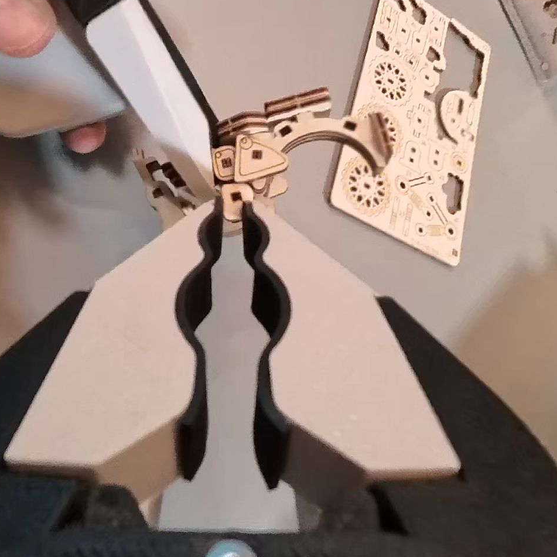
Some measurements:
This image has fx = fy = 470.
[request] What's the camera depth reading for the surface at (314, 47)?
[reply] 261 millimetres
[request] Please compare the surface at (347, 222) and the surface at (353, 489) and say which is nearer to the camera.
[reply] the surface at (353, 489)
[request] Given the surface at (119, 96) and the surface at (176, 506), return the one farther from the camera.
[reply] the surface at (176, 506)
[request] What's the as-the-crow-flies distance from the surface at (119, 96) to the surface at (347, 222)?
[reply] 149 millimetres
[request] Compared with the surface at (409, 443), is the surface at (65, 15) closer to the camera? Return a boolean.
[reply] false
[request] How far apart, point to point, are the surface at (353, 489) and the surface at (65, 15)?
[reply] 137 millimetres
